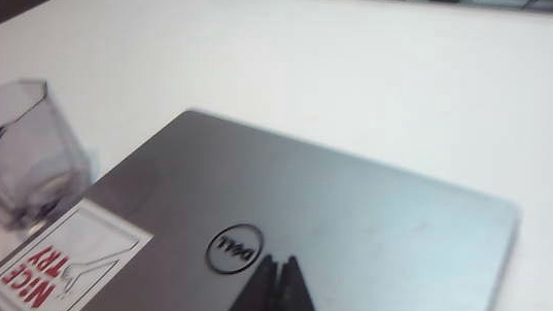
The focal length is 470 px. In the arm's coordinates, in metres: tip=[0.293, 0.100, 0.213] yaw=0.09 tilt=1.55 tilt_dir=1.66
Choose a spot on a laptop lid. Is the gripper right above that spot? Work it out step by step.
Laptop lid: at (331, 209)
Spot straight below the gripper: below the picture
Error right in the picture ≈ -0.015 m
Error up in the picture ≈ 0.178 m
Picture right, in the arm's axes = (cos(yaw), sin(yaw)) = (cos(0.09), sin(0.09)) = (0.996, 0.090)
Picture up, in the arm's axes = (-sin(yaw), cos(yaw)) = (-0.090, 0.996)
Move = error right * picture right + error up * picture up = -0.015 * (0.996, 0.090) + 0.178 * (-0.090, 0.996) = (-0.031, 0.176) m
Goal = tip + move = (0.293, 0.100) + (-0.031, 0.176) = (0.262, 0.276) m
Length of the move = sqrt((-0.031)^2 + 0.176^2) = 0.179 m
Lined up (within 0.02 m)? 0.179 >= 0.02, so no
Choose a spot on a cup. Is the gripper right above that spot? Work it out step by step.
Cup: at (30, 150)
Spot straight below the gripper: below the picture
Error right in the picture ≈ -0.247 m
Error up in the picture ≈ 0.221 m
Picture right, in the arm's axes = (cos(yaw), sin(yaw)) = (cos(0.09), sin(0.09)) = (0.996, 0.090)
Picture up, in the arm's axes = (-sin(yaw), cos(yaw)) = (-0.090, 0.996)
Move = error right * picture right + error up * picture up = -0.247 * (0.996, 0.090) + 0.221 * (-0.090, 0.996) = (-0.266, 0.198) m
Goal = tip + move = (0.293, 0.100) + (-0.266, 0.198) = (0.027, 0.298) m
Length of the move = sqrt((-0.266)^2 + 0.198^2) = 0.332 m
Lined up (within 0.02 m)? 0.332 >= 0.02, so no
